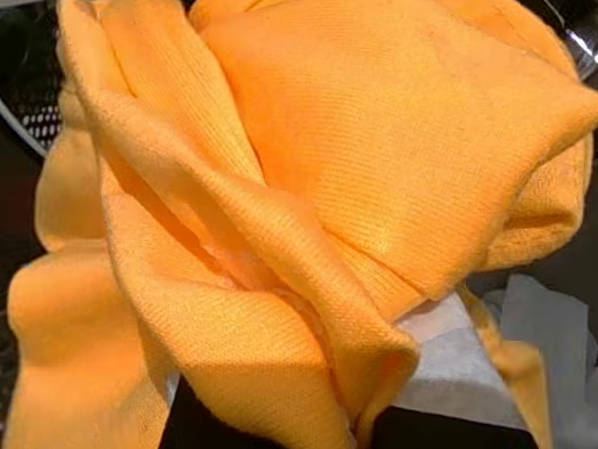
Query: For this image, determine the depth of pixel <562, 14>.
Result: approximately 52.3 cm
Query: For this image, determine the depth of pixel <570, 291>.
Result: approximately 81.4 cm
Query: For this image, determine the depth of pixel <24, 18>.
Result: approximately 34.5 cm
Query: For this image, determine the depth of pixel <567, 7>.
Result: approximately 51.5 cm
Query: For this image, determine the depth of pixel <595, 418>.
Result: approximately 64.0 cm
